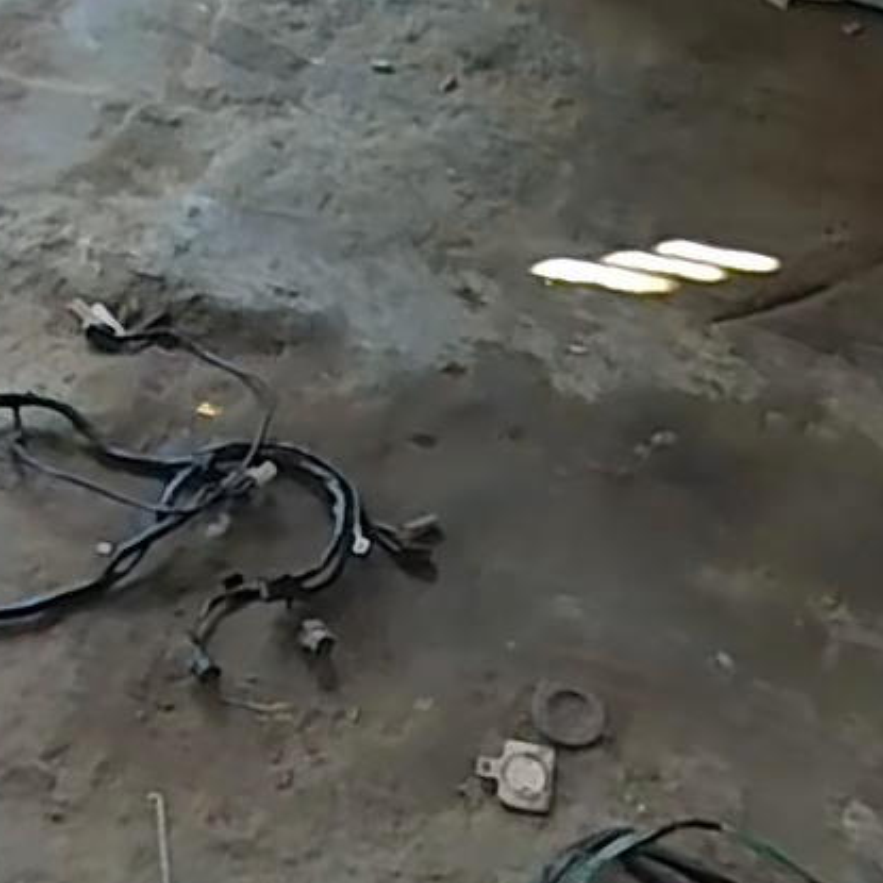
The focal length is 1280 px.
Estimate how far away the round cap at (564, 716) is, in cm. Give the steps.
Edge pixels: (529, 716), (607, 716)
True size ≈ 5.8 cm
Size in the image = 607 − 529 = 78 px
Depth = focal length × true size ÷ size in the image = 1280 × 5.8 ÷ 78 = 95.2 cm
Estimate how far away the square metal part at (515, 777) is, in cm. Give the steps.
Edge pixels: (475, 774), (556, 774)
True size ≈ 5.8 cm
Size in the image = 556 − 475 = 81 px
Depth = focal length × true size ÷ size in the image = 1280 × 5.8 ÷ 81 = 91.7 cm
